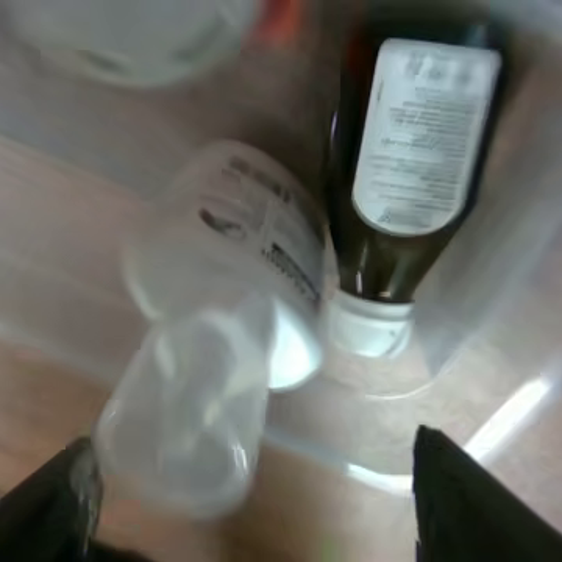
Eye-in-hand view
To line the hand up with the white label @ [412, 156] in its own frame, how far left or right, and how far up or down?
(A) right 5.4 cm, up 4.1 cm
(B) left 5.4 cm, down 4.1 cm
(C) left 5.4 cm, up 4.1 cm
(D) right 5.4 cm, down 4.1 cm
(A) right 5.4 cm, up 4.1 cm
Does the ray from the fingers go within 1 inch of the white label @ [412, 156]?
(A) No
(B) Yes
(A) No
